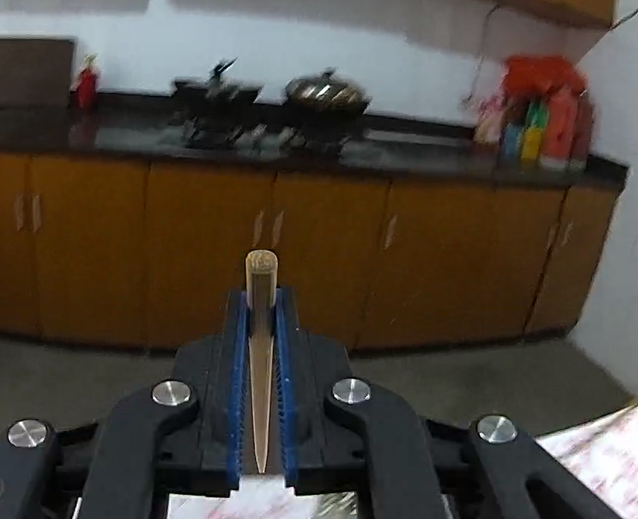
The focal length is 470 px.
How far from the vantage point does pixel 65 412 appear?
1222 millimetres

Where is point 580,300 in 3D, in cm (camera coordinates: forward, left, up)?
(196.0, -123.0, -23.3)

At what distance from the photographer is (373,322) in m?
1.692

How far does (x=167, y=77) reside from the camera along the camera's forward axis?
1668 mm

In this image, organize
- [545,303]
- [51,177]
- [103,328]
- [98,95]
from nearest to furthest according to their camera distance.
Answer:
[51,177]
[103,328]
[98,95]
[545,303]

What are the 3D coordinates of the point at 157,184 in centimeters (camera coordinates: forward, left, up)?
(129.8, 46.9, 21.2)

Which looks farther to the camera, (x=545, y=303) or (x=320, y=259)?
(x=545, y=303)

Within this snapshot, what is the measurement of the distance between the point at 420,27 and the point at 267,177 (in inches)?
41.91

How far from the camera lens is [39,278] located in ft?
4.373

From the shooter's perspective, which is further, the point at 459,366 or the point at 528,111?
the point at 528,111

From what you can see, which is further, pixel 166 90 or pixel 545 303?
pixel 545 303

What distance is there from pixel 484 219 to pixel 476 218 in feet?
0.126

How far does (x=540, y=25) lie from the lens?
194.4 cm

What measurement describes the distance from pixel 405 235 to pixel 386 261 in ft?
0.356

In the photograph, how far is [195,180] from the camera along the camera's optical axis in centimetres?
131.9

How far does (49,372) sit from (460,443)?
5.245 feet

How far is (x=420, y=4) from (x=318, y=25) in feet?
1.582

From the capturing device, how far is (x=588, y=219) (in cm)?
176.2

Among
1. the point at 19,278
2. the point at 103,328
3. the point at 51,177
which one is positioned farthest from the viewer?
the point at 103,328

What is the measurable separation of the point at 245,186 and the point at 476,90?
4.187ft

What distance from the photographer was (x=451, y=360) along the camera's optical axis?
5.995 feet

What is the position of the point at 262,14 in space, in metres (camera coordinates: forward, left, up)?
(1.654, 0.208, 0.957)

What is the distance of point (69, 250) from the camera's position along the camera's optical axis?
131.5 cm
